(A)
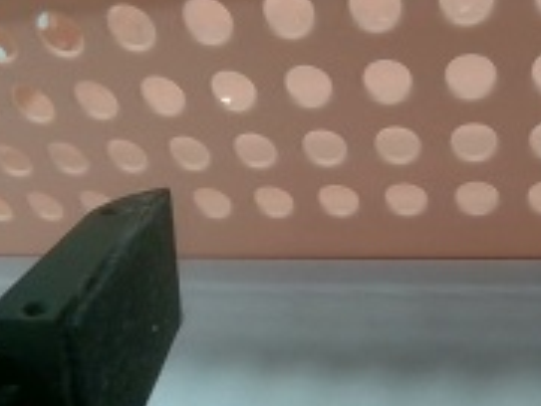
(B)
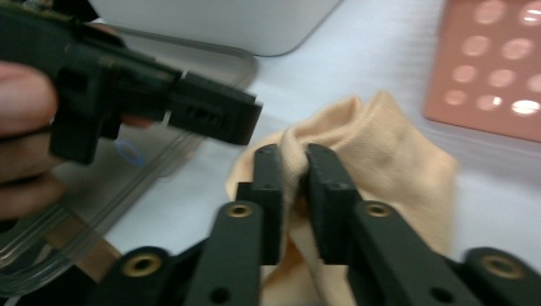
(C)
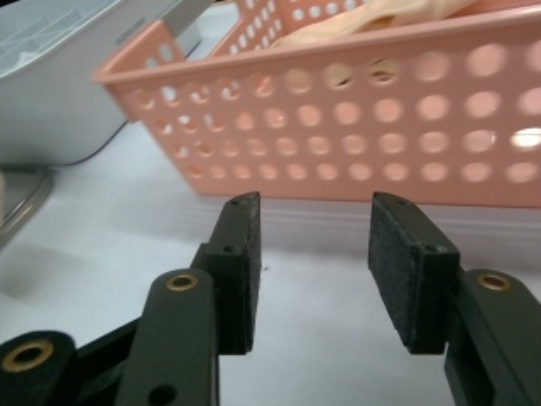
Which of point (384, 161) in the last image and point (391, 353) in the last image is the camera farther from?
Point (384, 161) in the last image

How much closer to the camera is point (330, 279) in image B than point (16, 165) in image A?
6.1 cm

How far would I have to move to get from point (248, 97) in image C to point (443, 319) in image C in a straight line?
10.7 cm

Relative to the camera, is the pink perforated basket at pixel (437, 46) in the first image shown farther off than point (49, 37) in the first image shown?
No

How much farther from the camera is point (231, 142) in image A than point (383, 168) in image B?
3.3 cm

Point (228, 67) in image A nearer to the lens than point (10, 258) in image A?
Yes

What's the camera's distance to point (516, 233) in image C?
14.0 cm

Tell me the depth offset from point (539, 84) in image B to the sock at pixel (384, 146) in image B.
-2.4 cm

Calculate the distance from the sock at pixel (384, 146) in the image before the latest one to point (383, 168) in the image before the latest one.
0.9 cm

